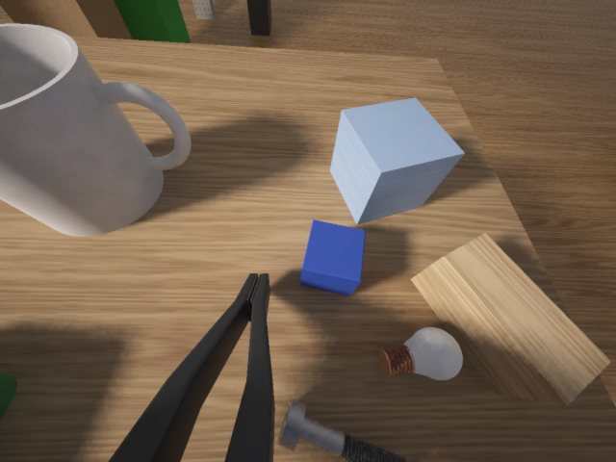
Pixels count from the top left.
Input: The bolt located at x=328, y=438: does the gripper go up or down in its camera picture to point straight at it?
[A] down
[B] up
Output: [A] down
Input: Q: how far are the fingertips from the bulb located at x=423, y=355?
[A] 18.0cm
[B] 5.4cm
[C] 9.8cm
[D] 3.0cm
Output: [C] 9.8cm
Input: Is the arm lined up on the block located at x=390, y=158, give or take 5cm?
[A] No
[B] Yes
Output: [A] No
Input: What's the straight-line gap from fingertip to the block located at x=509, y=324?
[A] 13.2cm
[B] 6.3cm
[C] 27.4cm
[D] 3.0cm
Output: [A] 13.2cm
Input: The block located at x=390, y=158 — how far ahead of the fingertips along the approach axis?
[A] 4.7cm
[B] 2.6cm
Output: [B] 2.6cm
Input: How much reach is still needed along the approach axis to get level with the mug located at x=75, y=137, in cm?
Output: 0.8cm
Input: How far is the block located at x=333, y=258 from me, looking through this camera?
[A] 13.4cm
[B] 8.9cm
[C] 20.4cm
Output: [A] 13.4cm
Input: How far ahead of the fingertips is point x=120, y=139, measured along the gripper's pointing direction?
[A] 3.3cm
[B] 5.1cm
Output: [A] 3.3cm
